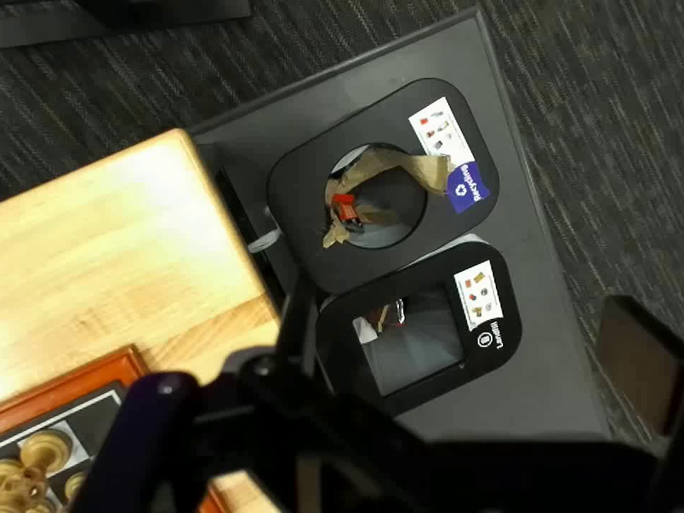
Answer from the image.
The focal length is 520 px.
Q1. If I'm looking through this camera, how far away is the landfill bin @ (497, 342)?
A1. Measured from the camera, the landfill bin @ (497, 342) is 108.1 centimetres away.

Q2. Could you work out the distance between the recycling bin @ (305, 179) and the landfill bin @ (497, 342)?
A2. The real-world distance between the recycling bin @ (305, 179) and the landfill bin @ (497, 342) is approximately 52.0 centimetres.

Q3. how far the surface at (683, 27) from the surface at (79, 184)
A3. As the crow flies, the surface at (683, 27) to the surface at (79, 184) is 185.8 centimetres.

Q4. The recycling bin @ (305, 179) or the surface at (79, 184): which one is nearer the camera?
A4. Between the recycling bin @ (305, 179) and the surface at (79, 184), the lens is nearest to the surface at (79, 184).

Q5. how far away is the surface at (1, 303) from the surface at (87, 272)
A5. Taking depth into account, the surface at (87, 272) and the surface at (1, 303) are 7.1 centimetres apart.

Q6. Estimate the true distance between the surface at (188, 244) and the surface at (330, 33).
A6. The 3D distance between the surface at (188, 244) and the surface at (330, 33) comes to 116.3 centimetres.

